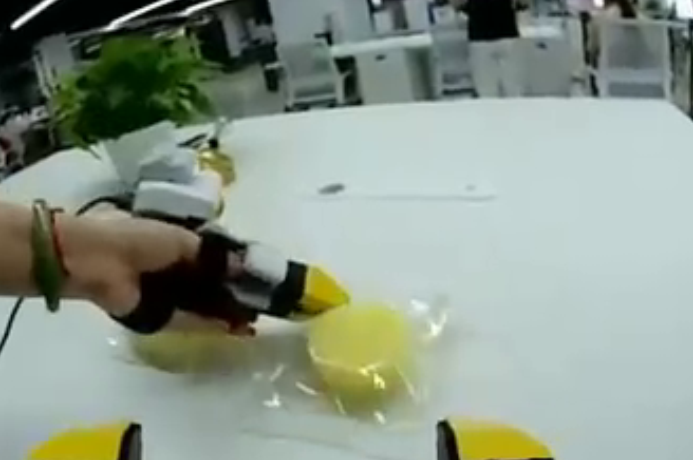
Does the round yellow block at pixel <362, 342> measure less than 0.03 m from side to side?
[a] Yes [b] No
b
Which of the potted plant at pixel <123, 106> and the round yellow block at pixel <362, 342> is at the greater distance from the camera?
[a] the round yellow block [b] the potted plant
b
